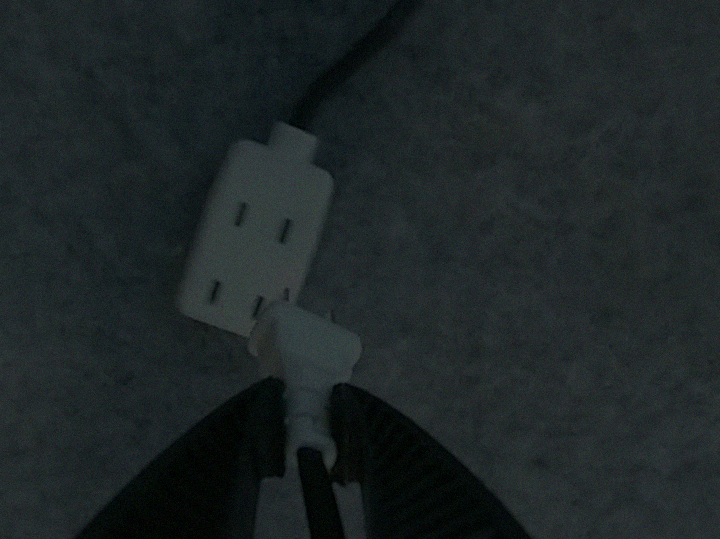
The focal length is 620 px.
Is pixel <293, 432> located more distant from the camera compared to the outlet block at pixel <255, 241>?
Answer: no
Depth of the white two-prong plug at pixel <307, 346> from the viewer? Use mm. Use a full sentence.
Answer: Measured from the camera, the white two-prong plug at pixel <307, 346> is 138mm away.
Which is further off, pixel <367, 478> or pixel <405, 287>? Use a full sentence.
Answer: From the camera's viewpoint, the farther of pixel <367, 478> and pixel <405, 287> is pixel <405, 287>.
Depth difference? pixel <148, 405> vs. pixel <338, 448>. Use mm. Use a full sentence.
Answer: Along the depth axis, pixel <148, 405> lies beyond pixel <338, 448> by 73mm.
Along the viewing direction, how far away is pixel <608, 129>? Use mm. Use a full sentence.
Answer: The distance between the lens and pixel <608, 129> is 185mm.
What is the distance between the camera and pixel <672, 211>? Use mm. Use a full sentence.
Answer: Along the camera's viewing axis, pixel <672, 211> is 191mm out.
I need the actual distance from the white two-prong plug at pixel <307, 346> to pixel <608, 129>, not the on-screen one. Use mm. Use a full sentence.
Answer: A string stretched from the white two-prong plug at pixel <307, 346> to pixel <608, 129> would measure 113mm.
